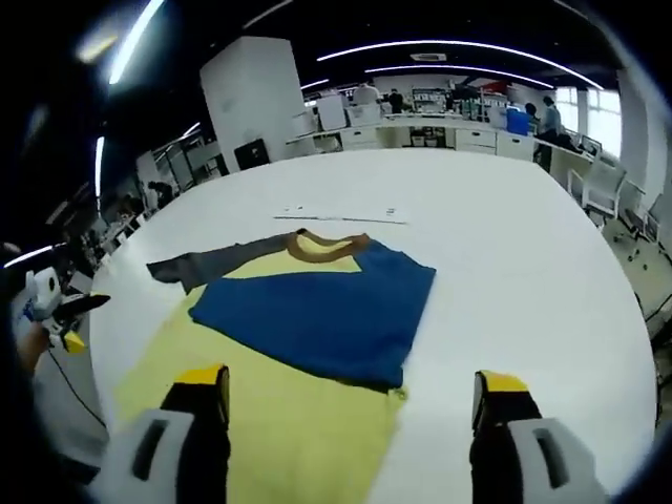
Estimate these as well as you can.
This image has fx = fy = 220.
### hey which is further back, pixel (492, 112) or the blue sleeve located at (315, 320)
Pixel (492, 112).

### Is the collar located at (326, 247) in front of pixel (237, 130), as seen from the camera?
Yes.

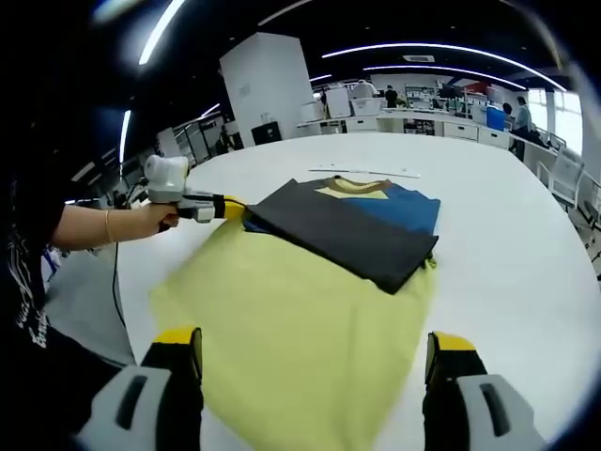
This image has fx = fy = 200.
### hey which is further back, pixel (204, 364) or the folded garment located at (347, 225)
The folded garment located at (347, 225).

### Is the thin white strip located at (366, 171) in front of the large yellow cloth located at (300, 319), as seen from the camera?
No.

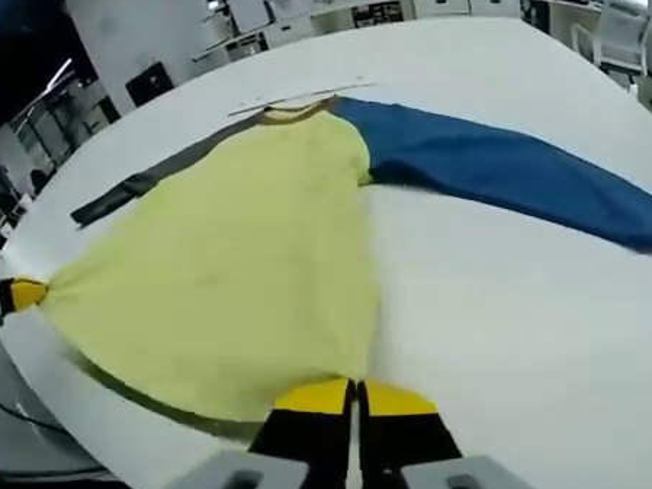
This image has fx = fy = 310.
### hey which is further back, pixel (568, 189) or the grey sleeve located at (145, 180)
The grey sleeve located at (145, 180).

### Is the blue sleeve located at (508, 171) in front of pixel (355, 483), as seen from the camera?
No.

